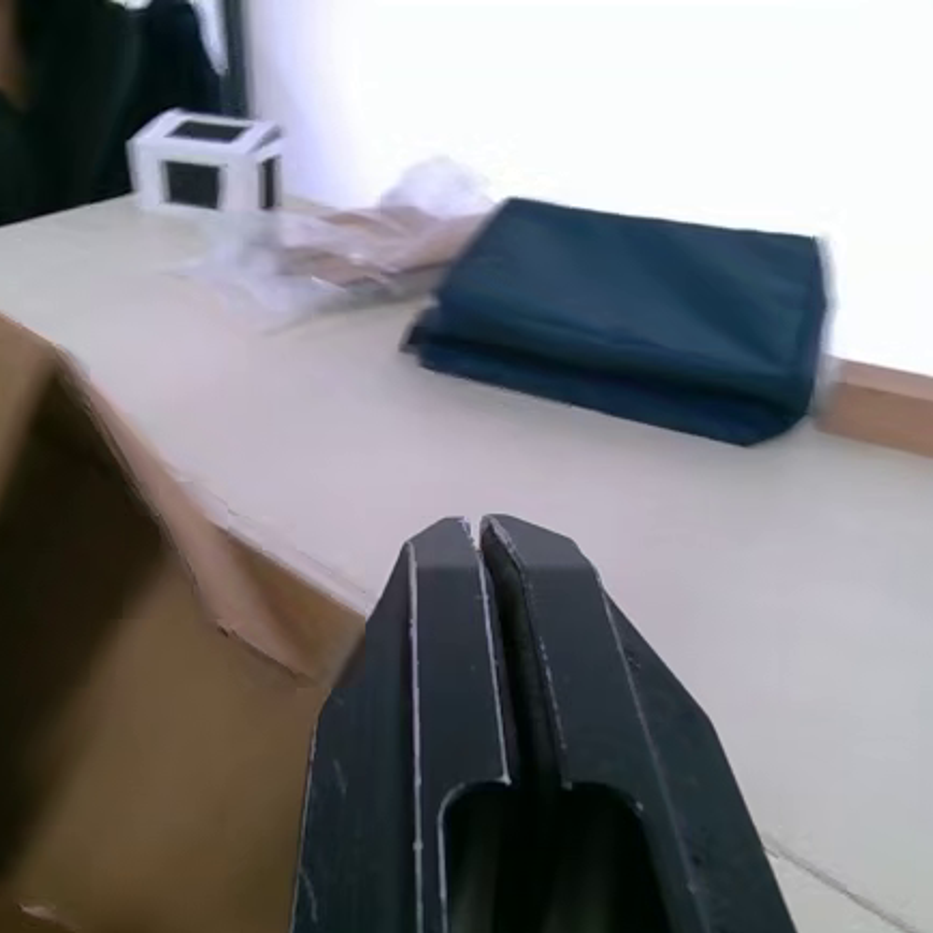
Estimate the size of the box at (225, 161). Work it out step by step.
True size ≈ 13.9 cm
Edges: (129, 159), (280, 163)
Size in pixels = √((280 − 129)² + (163 − 159)²) = 151 px
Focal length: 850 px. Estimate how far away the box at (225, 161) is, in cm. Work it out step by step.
Depth = focal length × true size / size in pixels = 850 × 13.9 / 151 = 78.2 cm
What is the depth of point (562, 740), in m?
0.061
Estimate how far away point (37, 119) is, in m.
0.888
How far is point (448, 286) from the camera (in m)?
0.485
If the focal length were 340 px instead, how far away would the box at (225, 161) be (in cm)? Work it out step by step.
Depth = focal length × true size / size in pixels = 340 × 13.9 / 151 = 31.3 cm
